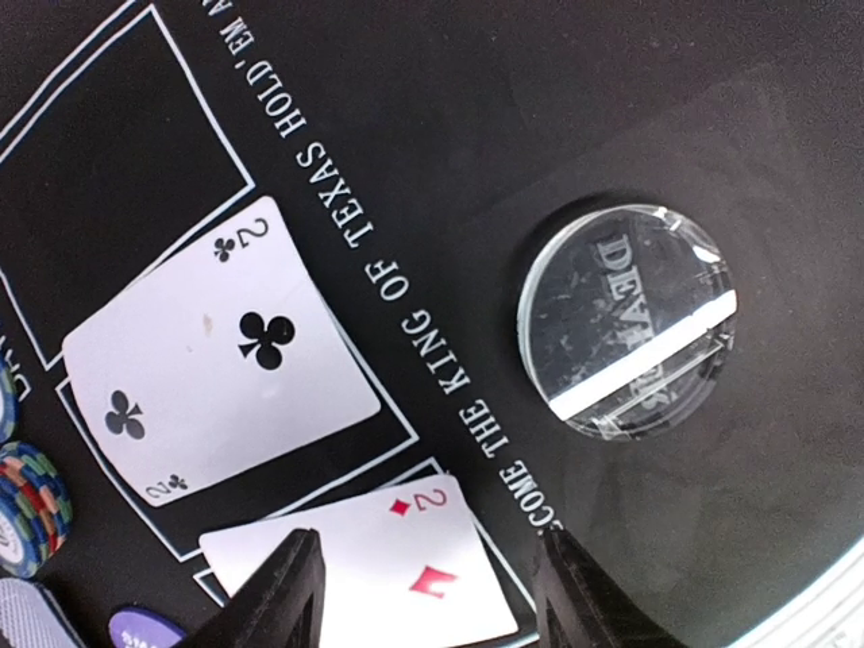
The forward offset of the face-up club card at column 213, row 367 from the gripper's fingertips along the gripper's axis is 31mm.
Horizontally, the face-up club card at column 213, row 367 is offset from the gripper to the left.
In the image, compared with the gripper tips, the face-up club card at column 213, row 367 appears higher.
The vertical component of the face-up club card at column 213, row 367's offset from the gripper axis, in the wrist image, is 28mm up.
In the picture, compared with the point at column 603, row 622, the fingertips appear higher.
